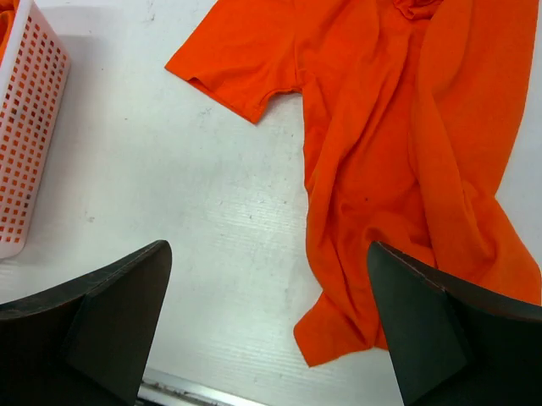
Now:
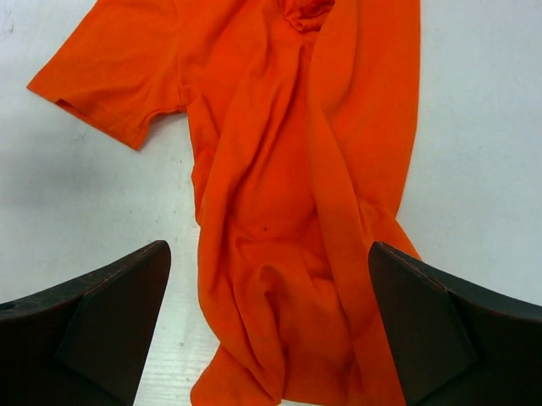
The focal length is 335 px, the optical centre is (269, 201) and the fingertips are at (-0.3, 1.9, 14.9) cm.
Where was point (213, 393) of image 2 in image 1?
[314, 331]
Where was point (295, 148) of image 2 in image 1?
[400, 127]
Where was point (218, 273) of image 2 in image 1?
[324, 233]
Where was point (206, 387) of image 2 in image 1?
[308, 325]
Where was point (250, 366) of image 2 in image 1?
[348, 312]
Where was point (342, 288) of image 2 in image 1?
[440, 255]
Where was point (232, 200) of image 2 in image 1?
[339, 172]
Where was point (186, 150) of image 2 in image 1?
[298, 125]
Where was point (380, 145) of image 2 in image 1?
[485, 128]
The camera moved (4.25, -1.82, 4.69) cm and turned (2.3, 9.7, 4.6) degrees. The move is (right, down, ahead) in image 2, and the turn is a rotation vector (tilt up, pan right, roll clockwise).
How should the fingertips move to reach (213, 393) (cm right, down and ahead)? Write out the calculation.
Same point in image 1: (314, 331)
Lens distortion: small
With the camera's turn undone = (314, 331) rotated by (-2.3, -9.7, -4.6) degrees = (268, 343)
Shift in x = 268 − 213 = 55 px
Pixels from centre = 268 − 269 = -1 px
Depth = (focal length × move right − pixels from centre × move ahead) ÷ shift = (335 × 4.25 − (-1) × 4.69) ÷ 55 = (1423.75 − (-4.69)) ÷ 55 = 1428.44 ÷ 55 = 26.0 cm
Right of the camera ≈ -4.3 cm
Down from the camera ≈ 15.1 cm
Offset = (right, down, depth) − fingertips = (-4.3, 15.1, 26.0) − (-0.3, 1.9, 14.9) = (-4.0, 13.2, 11.1) cm
Between the fingers? no
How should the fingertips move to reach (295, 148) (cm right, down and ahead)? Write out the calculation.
Same point in image 1: (400, 127)
Lens distortion: small
With the camera's turn undone = (400, 127) rotated by (-2.3, -9.7, -4.6) degrees = (332, 137)
Shift in x = 332 − 295 = 37 px
Pixels from centre = 332 − 269 = 63 px
Depth = (focal length × move right − pixels from centre × move ahead) ÷ shift = (335 × 4.25 − 63 × 4.69) ÷ 37 = (1423.75 − 295.47) ÷ 37 = 1128.28 ÷ 37 = 30.5 cm
Right of the camera = (x − centre x) × depth ÷ focal length = (295 − 269) × 30.5 ÷ 335 = 2.4 cm
Down from the camera = (y − centre y) × depth ÷ focal length = (148 − 201) × 30.5 ÷ 335 = -4.8 cm
Offset = (right, down, depth) − fingertips = (2.4, -4.8, 30.5) − (-0.3, 1.9, 14.9) = (2.7, -6.7, 15.6) cm
Between the fingers? no
